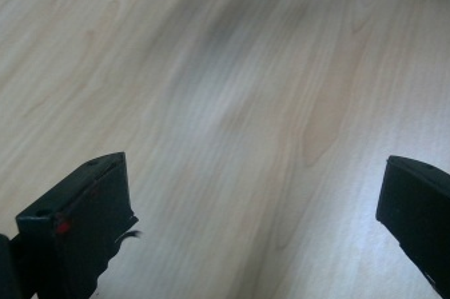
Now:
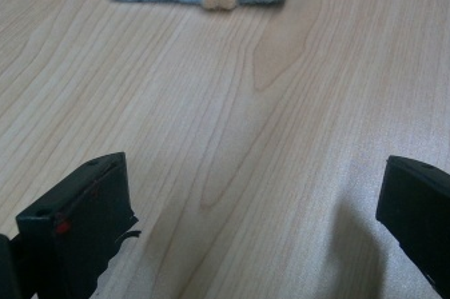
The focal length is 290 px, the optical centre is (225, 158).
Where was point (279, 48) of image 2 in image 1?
[321, 132]
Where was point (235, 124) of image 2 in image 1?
[294, 191]
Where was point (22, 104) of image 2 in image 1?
[146, 172]
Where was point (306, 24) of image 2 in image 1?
[339, 113]
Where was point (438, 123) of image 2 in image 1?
hidden
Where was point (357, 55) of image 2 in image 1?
[374, 139]
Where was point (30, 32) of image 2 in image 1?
[140, 113]
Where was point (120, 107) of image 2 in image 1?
[215, 176]
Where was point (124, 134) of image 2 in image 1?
[221, 196]
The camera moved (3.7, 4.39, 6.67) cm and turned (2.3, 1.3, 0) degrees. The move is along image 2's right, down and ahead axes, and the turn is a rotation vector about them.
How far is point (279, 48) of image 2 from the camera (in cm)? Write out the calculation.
Match in image 1: (321, 132)
Lens distortion: small
Without the rotation = (321, 132) rotated by (-2.3, -1.3, 0) degrees = (313, 144)
Parallax in y = 144 - 48 = 96 px
Pixels from centre = 144 - 158 = -14 px
Depth = (focal length × move down - pixels from centre × move ahead) / parallax = (290 × 4.39 - (-14) × 6.67) / 96 = (1273.1 - (-93.38)) / 96 = 1366.48 / 96 = 14.2 cm
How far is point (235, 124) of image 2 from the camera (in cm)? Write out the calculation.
Match in image 1: (294, 191)
Lens distortion: small
Without the rotation = (294, 191) rotated by (-2.3, -1.3, 0) degrees = (287, 203)
Parallax in y = 203 - 124 = 79 px
Pixels from centre = 203 - 158 = 45 px
Depth = (focal length × move down - pixels from centre × move ahead) / parallax = (290 × 4.39 - 45 × 6.67) / 79 = (1273.1 - 300.15) / 79 = 972.95 / 79 = 12.3 cm
